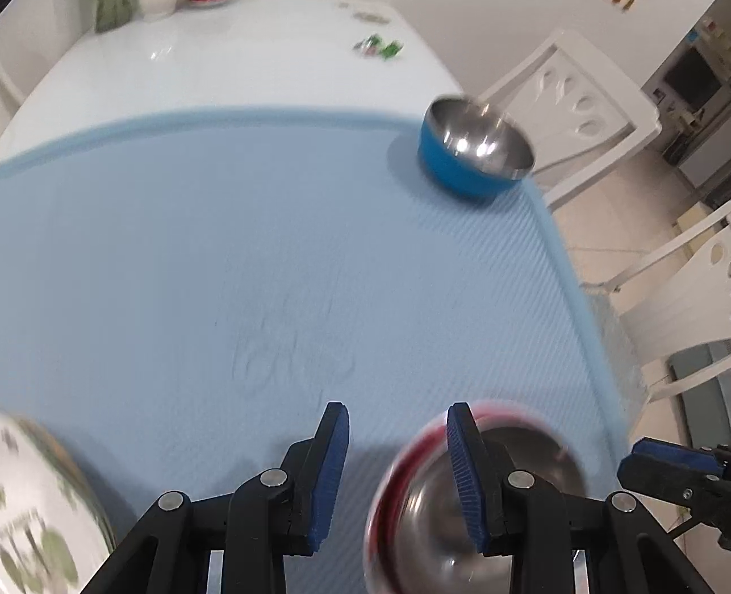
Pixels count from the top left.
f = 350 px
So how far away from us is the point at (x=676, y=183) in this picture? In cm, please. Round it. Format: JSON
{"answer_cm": 274}

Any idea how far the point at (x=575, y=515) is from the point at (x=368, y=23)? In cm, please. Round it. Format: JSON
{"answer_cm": 78}

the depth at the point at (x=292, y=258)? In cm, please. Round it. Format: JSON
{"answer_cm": 26}

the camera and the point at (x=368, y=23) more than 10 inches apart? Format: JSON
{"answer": true}

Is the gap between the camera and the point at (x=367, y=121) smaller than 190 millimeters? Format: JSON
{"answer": false}

